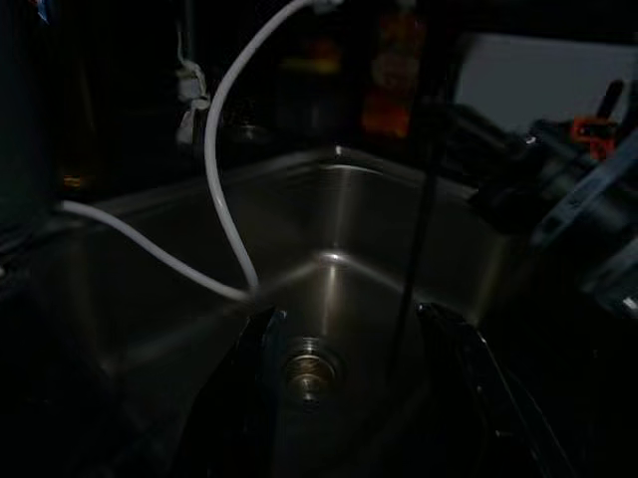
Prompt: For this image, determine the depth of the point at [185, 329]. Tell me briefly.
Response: 53.1 centimetres, roughly.

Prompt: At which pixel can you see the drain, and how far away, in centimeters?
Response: [305, 370], 53.9 centimetres

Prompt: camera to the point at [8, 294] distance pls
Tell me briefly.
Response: About 28.9 centimetres.

